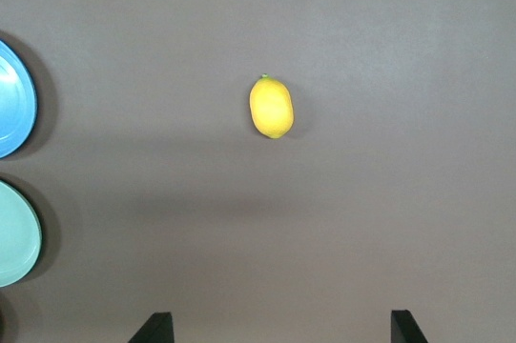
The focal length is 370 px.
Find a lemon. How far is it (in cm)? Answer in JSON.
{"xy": [270, 96], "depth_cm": 51.3}
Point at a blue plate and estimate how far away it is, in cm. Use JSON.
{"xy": [20, 225], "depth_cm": 59.6}
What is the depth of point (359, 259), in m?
0.626
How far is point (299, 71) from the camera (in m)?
0.556
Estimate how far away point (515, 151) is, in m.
0.586
